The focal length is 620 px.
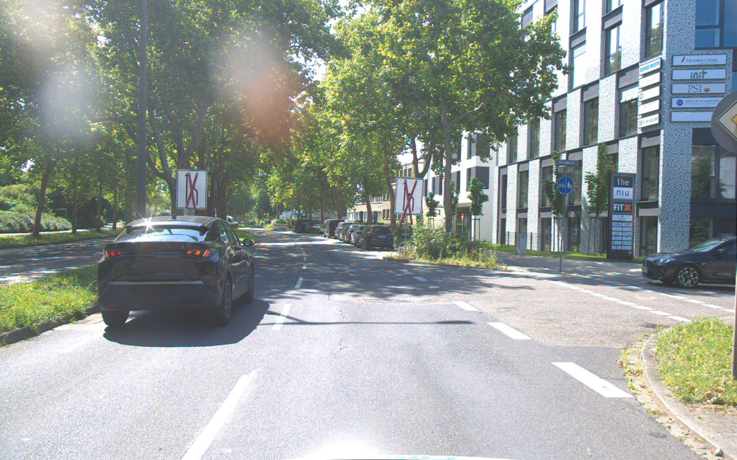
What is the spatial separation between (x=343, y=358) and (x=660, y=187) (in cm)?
2895

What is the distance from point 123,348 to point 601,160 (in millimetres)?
28143

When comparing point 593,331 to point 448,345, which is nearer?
point 448,345

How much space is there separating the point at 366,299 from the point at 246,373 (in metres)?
6.66

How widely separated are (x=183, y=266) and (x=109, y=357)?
143 cm

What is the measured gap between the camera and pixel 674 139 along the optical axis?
103 feet

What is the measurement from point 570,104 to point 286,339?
3703cm

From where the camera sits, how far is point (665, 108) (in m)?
31.6

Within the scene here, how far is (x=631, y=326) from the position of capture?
1002cm

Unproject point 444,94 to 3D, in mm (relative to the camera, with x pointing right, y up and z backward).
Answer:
(3174, 5734, -28137)

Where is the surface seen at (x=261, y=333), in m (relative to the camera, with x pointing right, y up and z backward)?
(-1.59, -1.45, -8.74)

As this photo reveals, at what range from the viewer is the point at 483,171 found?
59861 millimetres

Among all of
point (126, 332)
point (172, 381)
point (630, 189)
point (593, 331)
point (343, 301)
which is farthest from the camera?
point (630, 189)

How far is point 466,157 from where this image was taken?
6236 centimetres

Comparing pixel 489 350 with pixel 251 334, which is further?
pixel 251 334

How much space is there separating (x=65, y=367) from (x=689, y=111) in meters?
32.0

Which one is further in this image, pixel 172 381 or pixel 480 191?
pixel 480 191

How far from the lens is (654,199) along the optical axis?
106 ft

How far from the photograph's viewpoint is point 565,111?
4179cm

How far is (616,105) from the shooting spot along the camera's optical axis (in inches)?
1421

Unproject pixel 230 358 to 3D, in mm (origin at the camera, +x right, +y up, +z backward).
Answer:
(-1652, -1452, -7136)

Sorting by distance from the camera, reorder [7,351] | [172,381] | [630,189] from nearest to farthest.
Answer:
[172,381] < [7,351] < [630,189]

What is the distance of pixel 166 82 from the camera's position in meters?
22.8
